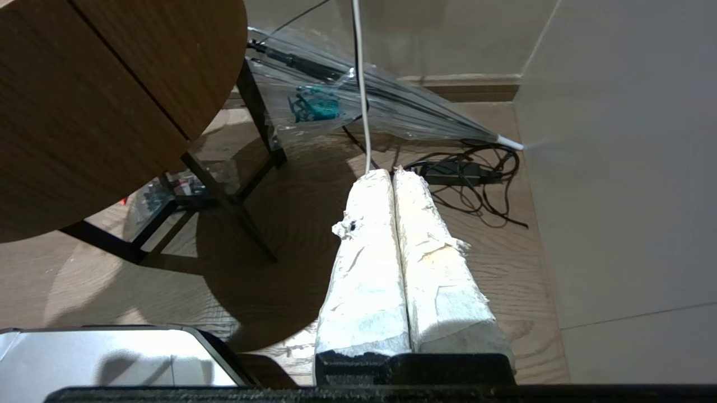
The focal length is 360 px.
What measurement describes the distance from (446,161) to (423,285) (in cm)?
74.6

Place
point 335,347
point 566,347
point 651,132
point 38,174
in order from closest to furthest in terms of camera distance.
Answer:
point 335,347 < point 38,174 < point 651,132 < point 566,347

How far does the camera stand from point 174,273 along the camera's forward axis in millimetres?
725

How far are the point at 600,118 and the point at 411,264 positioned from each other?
567mm

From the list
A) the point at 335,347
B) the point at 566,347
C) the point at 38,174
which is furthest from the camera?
the point at 566,347

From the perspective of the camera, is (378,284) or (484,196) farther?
(484,196)

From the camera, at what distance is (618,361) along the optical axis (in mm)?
497

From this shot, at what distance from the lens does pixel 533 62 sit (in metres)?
0.732

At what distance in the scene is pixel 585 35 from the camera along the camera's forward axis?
546mm

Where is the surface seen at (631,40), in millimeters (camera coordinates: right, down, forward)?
(350, -211, 450)

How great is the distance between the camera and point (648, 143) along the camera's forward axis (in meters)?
0.426

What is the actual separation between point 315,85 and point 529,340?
62.9 centimetres

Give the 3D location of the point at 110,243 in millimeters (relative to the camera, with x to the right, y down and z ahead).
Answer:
(-443, 70, 642)

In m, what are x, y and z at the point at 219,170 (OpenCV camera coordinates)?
(-0.316, -0.078, 0.822)

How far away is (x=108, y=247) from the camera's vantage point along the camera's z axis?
64.2cm

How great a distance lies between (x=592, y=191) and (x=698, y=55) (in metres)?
0.228

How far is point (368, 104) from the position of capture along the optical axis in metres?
0.717

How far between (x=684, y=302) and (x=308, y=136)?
2.065 ft

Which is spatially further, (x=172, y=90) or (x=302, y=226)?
(x=302, y=226)

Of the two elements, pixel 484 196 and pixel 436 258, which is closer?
pixel 436 258

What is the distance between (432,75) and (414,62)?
0.062 metres

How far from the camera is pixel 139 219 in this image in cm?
78.0

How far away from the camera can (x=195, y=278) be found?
28.35 inches
